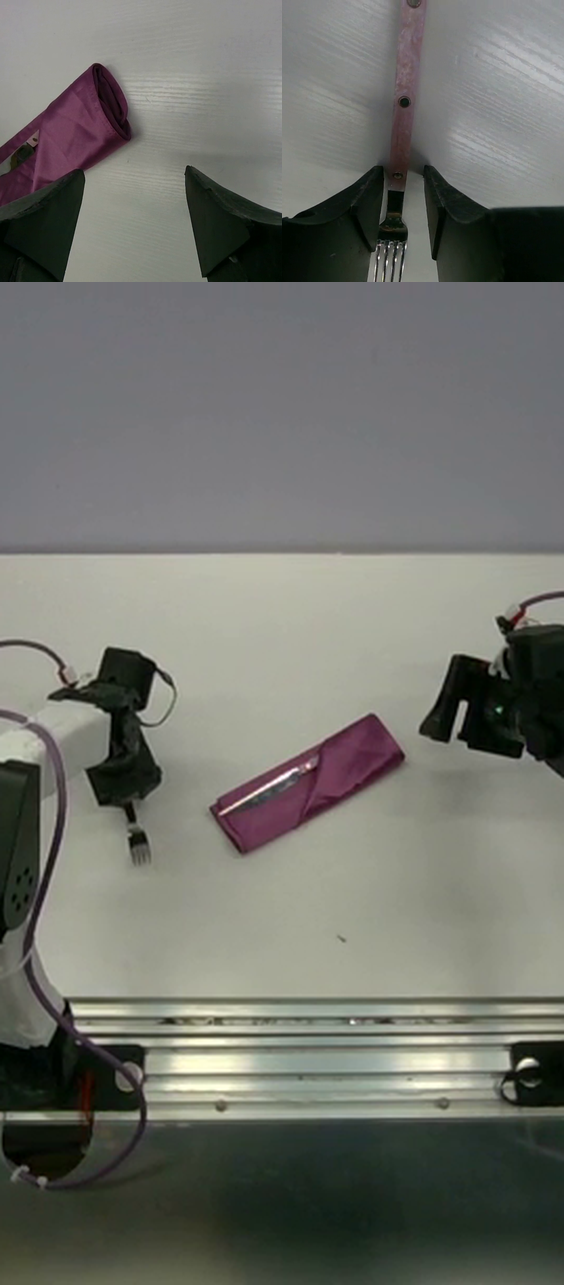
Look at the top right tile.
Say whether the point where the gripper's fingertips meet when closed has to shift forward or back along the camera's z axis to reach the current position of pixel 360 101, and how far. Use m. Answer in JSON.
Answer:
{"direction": "back", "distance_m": 0.022}

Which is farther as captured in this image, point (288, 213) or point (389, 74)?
point (389, 74)

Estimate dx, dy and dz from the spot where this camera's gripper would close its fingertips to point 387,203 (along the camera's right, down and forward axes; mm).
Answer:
(-11, 23, 3)

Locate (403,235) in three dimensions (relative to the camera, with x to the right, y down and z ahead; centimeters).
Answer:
(-1.5, 7.0, 16.7)

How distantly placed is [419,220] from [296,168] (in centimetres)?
9.2

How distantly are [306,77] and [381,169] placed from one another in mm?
67

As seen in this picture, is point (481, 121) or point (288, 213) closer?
point (288, 213)

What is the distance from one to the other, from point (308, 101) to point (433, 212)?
0.298ft

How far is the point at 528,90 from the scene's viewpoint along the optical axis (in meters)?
0.127

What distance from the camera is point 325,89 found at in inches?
4.84

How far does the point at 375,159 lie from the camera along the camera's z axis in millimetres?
143

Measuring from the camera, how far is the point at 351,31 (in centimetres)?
11.1

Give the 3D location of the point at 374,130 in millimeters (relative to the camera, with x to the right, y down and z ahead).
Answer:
(-29, -6, 135)

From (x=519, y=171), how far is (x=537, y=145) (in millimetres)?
20

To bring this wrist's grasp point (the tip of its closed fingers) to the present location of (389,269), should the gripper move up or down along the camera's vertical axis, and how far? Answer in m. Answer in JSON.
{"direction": "down", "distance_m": 0.089}

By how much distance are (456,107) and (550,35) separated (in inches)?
2.21

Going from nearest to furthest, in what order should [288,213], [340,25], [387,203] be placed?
[288,213] → [340,25] → [387,203]

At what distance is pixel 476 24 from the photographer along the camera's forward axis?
0.112 meters

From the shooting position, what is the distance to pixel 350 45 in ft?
0.372

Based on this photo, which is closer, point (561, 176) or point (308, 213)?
point (308, 213)

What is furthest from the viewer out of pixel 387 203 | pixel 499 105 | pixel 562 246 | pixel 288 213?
pixel 387 203

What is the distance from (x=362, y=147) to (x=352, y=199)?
52 mm

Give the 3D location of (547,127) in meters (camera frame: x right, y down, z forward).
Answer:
(0.073, -0.008, 0.138)

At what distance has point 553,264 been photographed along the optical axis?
0.033 m

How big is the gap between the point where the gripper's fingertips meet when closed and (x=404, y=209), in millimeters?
33

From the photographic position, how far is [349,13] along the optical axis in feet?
0.352

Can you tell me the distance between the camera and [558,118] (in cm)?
13.5
